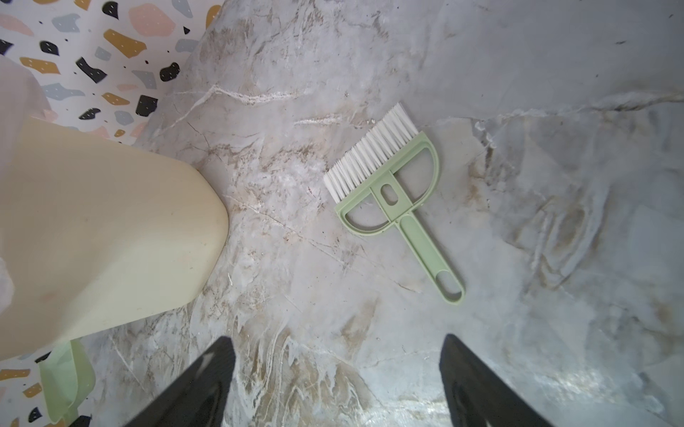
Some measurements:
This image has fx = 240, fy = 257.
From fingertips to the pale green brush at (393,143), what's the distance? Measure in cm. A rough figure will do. About 18 cm.
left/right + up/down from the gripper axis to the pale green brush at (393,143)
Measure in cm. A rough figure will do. Right by 6 cm, up by 4 cm.
